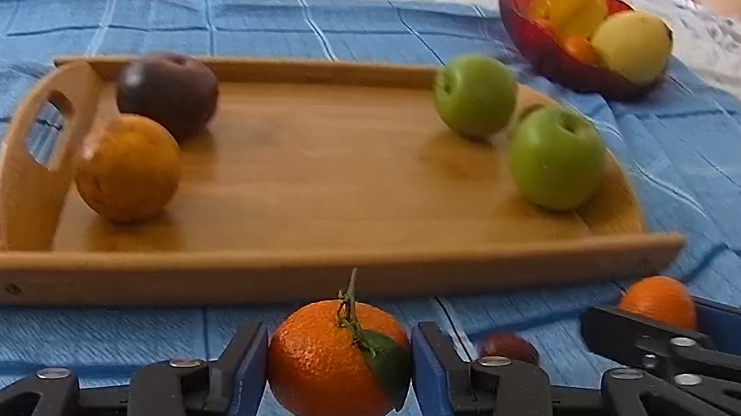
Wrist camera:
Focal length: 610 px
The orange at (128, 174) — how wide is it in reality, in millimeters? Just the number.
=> 54
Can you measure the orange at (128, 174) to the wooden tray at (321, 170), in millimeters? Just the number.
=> 127
